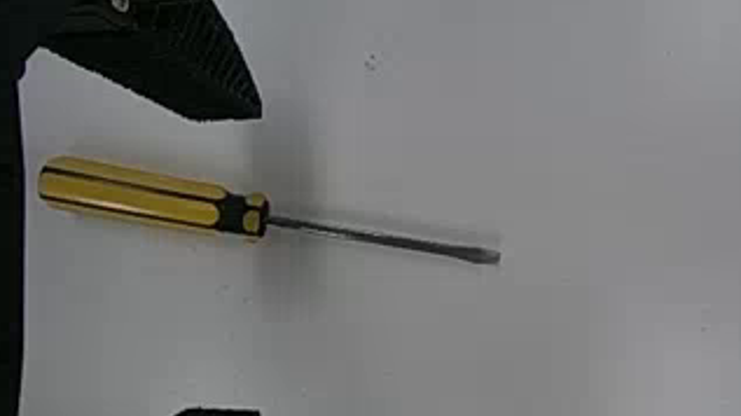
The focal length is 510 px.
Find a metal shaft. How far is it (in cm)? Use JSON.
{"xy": [478, 255], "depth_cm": 23.4}
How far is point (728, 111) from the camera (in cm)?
25.4
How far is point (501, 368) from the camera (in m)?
0.252
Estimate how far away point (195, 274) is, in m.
0.215
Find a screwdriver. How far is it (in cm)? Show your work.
Position in the image: (104, 190)
Edge pixels: (41, 178), (499, 259)
Apparent span = √((499 - 41)² + (259 - 178)²) = 465 px
True span ≈ 18.1 cm
Depth = focal length × true span / apparent span = 510 × 18.1 / 465 = 19.9 cm
